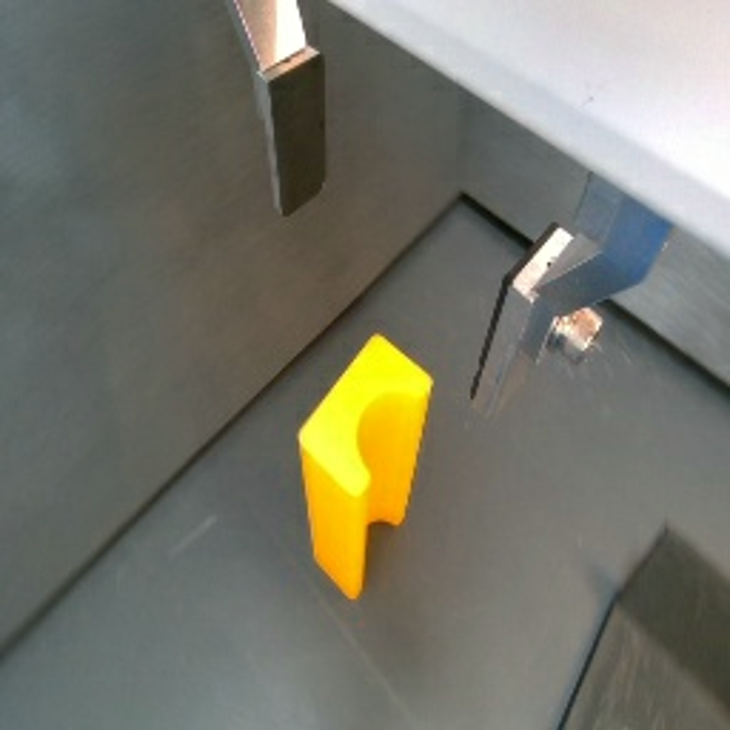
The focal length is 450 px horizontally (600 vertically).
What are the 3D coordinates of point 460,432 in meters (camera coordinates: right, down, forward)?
(0.065, 0.030, 0.279)

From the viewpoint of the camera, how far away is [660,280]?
30.2cm

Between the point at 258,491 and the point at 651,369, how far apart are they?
268mm

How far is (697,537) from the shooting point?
0.251 m

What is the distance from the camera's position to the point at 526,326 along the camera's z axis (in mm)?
108

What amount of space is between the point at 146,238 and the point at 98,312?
3.9 centimetres

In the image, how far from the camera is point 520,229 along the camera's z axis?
0.347 metres

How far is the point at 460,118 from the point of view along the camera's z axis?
0.365 meters

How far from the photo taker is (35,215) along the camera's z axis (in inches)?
8.38

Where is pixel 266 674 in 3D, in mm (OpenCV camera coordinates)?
(-44, 112, 217)

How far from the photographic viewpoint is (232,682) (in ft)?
0.704

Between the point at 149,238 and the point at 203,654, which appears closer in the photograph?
the point at 203,654

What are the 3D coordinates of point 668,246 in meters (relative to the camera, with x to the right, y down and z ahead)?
(0.212, -0.062, 0.300)

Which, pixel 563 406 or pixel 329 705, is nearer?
pixel 329 705

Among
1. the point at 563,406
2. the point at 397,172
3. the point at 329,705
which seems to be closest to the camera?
the point at 329,705

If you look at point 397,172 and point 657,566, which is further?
point 397,172

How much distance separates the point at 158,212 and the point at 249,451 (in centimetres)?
11.4

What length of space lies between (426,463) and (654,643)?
0.131 m

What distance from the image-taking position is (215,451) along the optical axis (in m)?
0.270

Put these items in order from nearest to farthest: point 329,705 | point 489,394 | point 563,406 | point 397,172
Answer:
point 489,394 < point 329,705 < point 563,406 < point 397,172

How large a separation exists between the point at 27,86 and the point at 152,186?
6.1cm

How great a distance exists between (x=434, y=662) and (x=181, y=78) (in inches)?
10.62

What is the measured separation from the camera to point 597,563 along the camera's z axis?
0.799 feet
